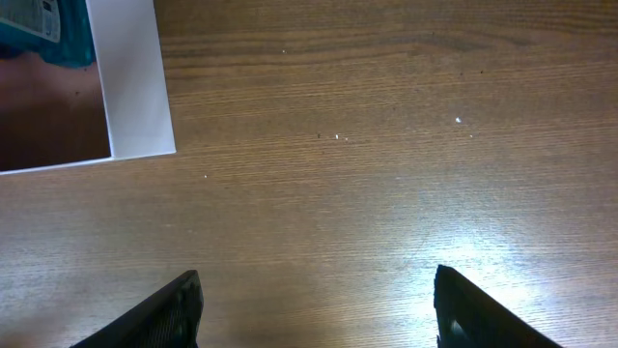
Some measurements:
Estimate the distance between the camera and the surface at column 235, row 211. Use millimeters. A rough figure will do. Digits only.
Answer: 291
Straight-line distance, the surface at column 280, row 141 to the surface at column 488, row 60, in millimeters? A rough figure will do. Digits only.
Answer: 196
How far is the surface at column 61, row 187 away from the surface at column 235, row 211, in millimeters? A rough figure will do. Digits only.
Answer: 164
What's the z-distance of the surface at column 527, row 294 from the camera, in millimeters? A rough figure will do. Digits only.
Answer: 298
quick q: the surface at column 582, row 97 under 100 mm from the cam?
Answer: No.
In this picture, how far from the camera is the surface at column 211, row 26, in millimeters? A rough figure will do. Digits only.
Answer: 271
